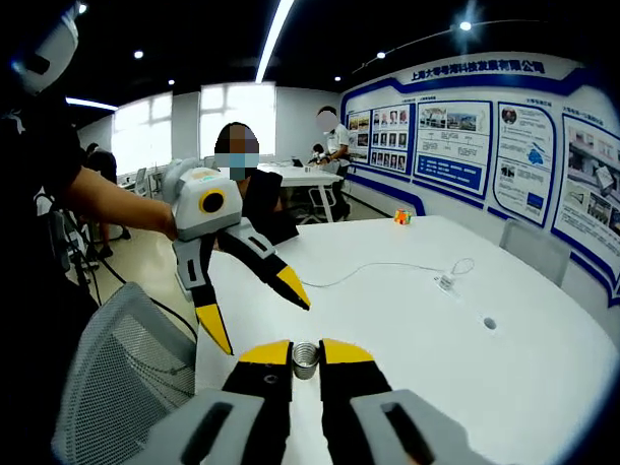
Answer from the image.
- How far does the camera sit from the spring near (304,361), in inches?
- 4.2 in
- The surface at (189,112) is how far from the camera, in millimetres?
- 3594 mm
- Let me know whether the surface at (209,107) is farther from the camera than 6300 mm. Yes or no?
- No
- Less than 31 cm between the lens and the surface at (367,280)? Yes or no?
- No
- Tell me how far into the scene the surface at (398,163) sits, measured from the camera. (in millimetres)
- 2946 mm
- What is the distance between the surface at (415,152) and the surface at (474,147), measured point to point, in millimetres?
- 988 mm
